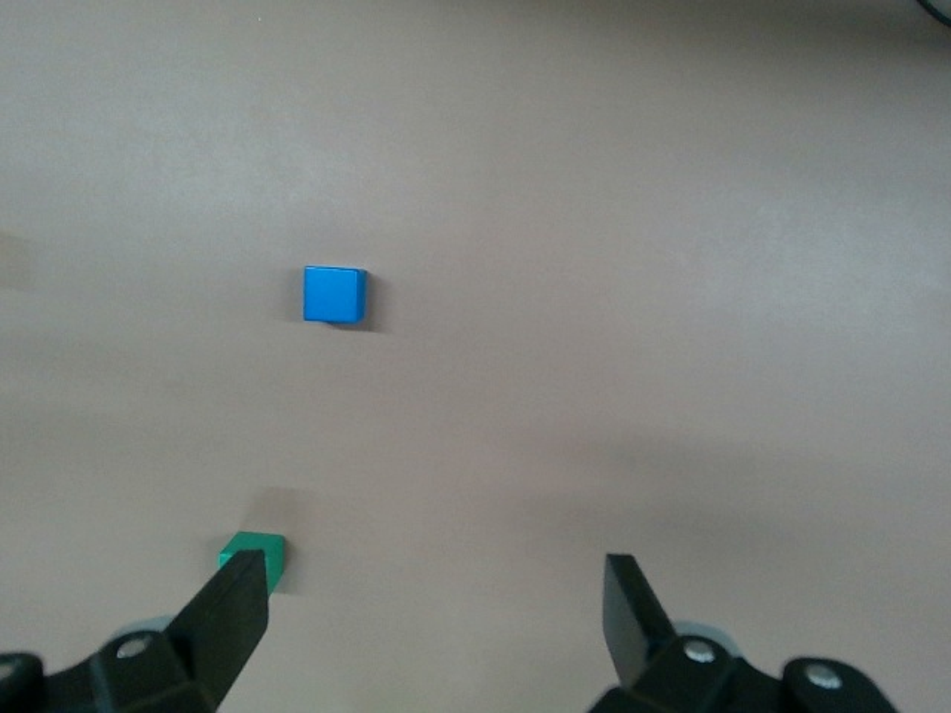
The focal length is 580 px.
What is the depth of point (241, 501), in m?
0.599
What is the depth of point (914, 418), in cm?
61.3
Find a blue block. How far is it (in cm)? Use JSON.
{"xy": [335, 290], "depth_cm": 52.8}
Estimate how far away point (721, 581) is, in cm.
63.4
